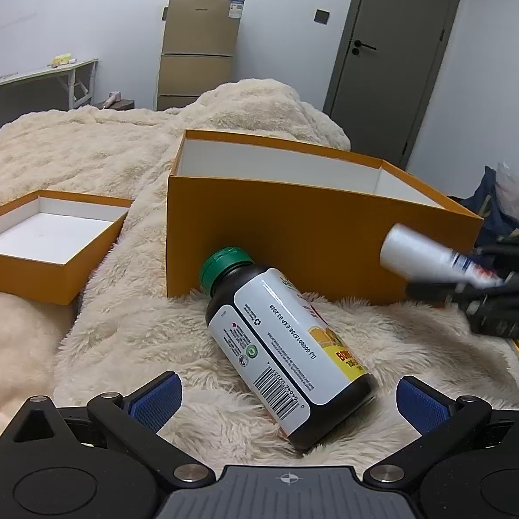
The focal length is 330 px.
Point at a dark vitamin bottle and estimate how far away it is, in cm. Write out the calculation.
Position in the image: (283, 344)
Endpoints: (237, 371), (314, 309)
Apparent size = sqrt((314 - 237)**2 + (371 - 309)**2) = 99 px
Actual size ~ 5.7 cm
Distance = focal length * actual size / apparent size = 330 * 5.7 / 99 = 19.0 cm
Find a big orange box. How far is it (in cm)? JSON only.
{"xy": [283, 234], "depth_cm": 24.2}
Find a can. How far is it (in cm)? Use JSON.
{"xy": [428, 256], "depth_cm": 22.9}
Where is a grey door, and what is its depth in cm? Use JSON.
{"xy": [393, 71], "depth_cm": 189.5}
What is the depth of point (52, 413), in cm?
7.3
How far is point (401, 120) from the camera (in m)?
2.20
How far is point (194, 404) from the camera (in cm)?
17.9
